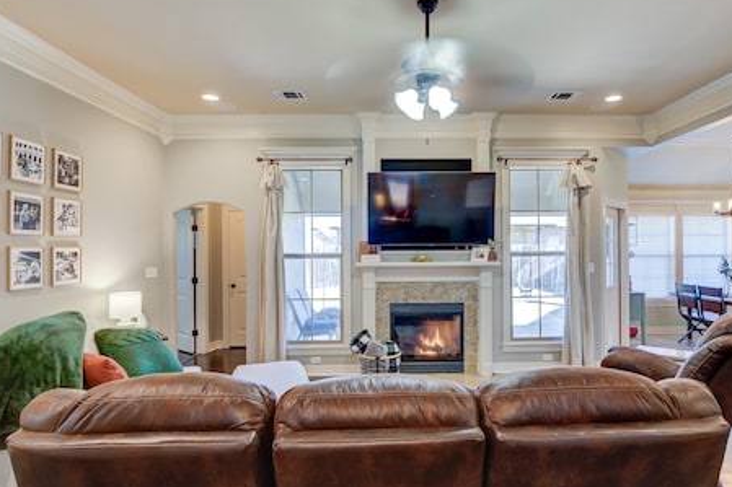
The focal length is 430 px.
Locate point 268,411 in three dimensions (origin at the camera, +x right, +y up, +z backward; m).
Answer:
(-0.29, -0.51, -1.33)

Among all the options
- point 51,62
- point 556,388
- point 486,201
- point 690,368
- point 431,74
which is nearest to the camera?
point 556,388

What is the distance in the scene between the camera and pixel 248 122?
4900 millimetres

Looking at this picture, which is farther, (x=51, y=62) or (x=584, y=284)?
(x=584, y=284)

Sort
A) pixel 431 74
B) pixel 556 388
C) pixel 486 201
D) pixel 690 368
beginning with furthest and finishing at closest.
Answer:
1. pixel 486 201
2. pixel 431 74
3. pixel 690 368
4. pixel 556 388

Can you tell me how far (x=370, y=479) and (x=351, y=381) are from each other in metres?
0.28

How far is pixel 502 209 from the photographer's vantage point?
4720 mm

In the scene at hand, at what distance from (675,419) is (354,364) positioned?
391 cm

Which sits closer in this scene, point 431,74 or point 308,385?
point 308,385

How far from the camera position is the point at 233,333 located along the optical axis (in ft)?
21.5

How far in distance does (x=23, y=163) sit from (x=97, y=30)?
41.5 inches

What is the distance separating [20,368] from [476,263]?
3769mm

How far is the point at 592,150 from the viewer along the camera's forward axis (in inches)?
186

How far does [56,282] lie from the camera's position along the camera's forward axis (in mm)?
3497

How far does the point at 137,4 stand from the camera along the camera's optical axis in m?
2.72

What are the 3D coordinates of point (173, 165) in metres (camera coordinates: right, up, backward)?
(-2.12, 0.87, -5.02)

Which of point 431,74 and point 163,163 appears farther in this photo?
point 163,163

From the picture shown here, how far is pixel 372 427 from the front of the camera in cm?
125

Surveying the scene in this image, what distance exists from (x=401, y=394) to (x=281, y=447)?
0.37m

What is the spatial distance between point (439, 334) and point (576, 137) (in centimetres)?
273

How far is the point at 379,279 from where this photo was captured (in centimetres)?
477

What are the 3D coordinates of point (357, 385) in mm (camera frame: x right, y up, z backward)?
(-19, -444, -1349)

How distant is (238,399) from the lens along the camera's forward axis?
130 cm
